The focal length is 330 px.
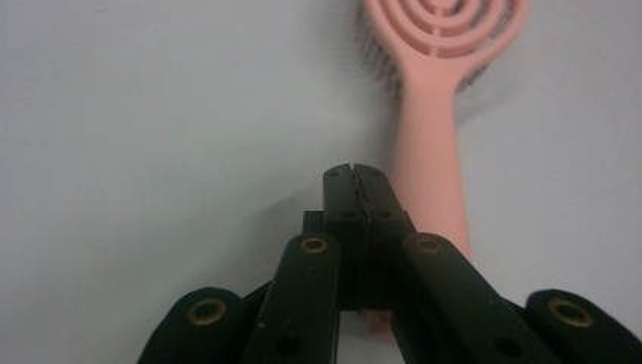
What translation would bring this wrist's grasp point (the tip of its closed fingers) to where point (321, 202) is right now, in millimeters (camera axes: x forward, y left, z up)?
(18, 9, -1)

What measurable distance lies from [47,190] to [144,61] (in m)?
0.072

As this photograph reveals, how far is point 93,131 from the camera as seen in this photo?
14.0 cm

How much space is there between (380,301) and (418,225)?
0.087 ft

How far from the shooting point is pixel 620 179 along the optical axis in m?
0.144

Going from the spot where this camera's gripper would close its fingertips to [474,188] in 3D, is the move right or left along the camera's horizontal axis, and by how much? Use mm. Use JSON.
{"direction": "right", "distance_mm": 55}

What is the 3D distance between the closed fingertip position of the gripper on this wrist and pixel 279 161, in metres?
0.041

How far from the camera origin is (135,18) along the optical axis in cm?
17.0

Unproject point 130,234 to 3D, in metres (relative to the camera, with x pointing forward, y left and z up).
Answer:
(0.122, 0.071, -0.019)

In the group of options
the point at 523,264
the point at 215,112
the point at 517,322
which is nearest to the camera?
the point at 517,322

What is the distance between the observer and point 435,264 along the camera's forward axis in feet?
0.218

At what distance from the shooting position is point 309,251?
0.232 feet

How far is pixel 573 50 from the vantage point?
178mm

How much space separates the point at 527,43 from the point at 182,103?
0.183m

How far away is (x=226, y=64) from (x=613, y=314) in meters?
0.191

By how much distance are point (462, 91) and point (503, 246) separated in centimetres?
7.7

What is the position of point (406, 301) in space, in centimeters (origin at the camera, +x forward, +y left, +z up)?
(6.9, -1.8, -2.5)

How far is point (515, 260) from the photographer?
0.126 meters

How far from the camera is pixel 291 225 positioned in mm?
127

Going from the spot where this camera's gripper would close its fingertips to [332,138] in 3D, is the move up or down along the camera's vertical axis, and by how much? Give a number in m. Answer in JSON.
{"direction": "up", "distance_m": 0.027}

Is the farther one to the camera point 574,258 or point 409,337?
point 574,258

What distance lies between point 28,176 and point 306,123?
11.4 centimetres

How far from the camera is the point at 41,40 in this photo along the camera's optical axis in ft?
0.526

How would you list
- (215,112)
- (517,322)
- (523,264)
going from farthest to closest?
(215,112) → (523,264) → (517,322)

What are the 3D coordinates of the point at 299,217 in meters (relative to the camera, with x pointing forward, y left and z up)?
(0.128, 0.009, -0.014)

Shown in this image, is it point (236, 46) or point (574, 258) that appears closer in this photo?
point (574, 258)

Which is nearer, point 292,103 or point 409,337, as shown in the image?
point 409,337
